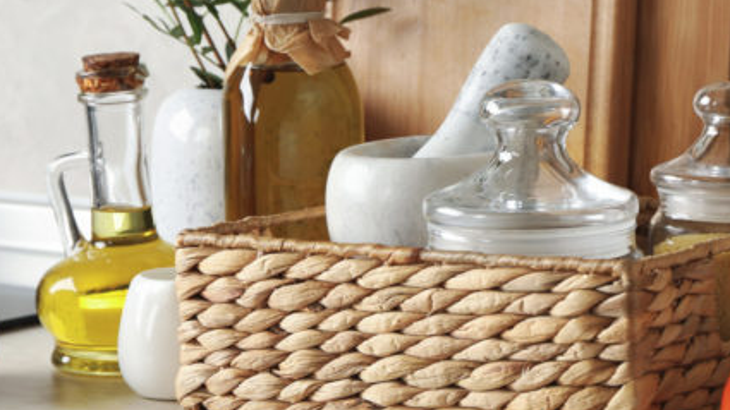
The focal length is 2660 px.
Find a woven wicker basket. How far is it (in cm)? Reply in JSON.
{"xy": [486, 340], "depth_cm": 118.3}
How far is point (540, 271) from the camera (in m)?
1.169
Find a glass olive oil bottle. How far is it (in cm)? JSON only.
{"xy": [114, 222], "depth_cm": 141.2}
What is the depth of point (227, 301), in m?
1.249
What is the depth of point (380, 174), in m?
1.259
